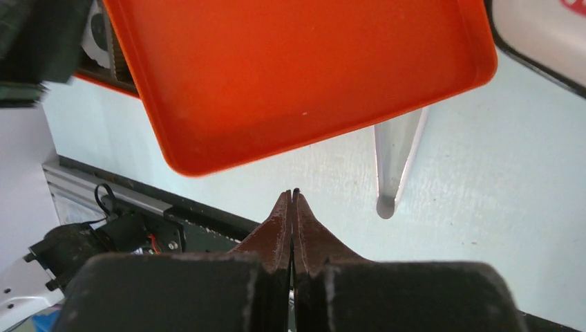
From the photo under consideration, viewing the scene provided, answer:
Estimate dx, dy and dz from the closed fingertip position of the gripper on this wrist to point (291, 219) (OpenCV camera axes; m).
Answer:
(0.000, 0.002, -0.044)

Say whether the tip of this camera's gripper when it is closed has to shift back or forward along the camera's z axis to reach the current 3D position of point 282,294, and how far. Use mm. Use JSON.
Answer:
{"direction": "back", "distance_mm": 102}

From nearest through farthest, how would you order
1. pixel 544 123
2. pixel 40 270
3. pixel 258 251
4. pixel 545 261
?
pixel 258 251, pixel 544 123, pixel 545 261, pixel 40 270

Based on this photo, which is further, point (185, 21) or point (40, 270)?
point (40, 270)

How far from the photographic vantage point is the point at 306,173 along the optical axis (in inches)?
12.85

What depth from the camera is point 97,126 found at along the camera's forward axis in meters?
0.49

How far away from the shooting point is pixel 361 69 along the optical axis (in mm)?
186

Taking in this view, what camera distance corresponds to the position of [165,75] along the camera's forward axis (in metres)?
0.19

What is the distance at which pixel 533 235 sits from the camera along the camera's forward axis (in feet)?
0.80

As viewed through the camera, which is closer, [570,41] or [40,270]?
[570,41]

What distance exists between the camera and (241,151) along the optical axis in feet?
0.63

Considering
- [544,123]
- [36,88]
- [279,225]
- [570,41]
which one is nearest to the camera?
[279,225]

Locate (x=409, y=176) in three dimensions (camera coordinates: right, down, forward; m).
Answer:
(0.105, 0.009, 0.274)

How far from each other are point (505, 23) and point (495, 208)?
0.471 ft

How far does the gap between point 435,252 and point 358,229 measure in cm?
7.6

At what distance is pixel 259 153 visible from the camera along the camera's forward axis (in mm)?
189

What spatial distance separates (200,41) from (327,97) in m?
0.09

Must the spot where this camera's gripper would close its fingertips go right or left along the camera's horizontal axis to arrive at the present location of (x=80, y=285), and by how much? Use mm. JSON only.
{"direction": "left", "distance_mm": 21}

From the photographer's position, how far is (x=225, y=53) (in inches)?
7.23

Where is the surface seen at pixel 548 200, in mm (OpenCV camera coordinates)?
(197, 27, 230)

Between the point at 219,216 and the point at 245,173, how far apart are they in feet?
0.31

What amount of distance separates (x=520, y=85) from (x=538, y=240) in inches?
5.04

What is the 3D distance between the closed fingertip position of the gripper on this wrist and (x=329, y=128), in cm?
6.1

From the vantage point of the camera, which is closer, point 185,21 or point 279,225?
point 279,225

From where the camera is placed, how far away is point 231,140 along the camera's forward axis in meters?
0.19

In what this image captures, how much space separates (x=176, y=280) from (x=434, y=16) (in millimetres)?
213

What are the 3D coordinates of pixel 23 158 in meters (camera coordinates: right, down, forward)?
(-0.550, -0.016, 0.596)
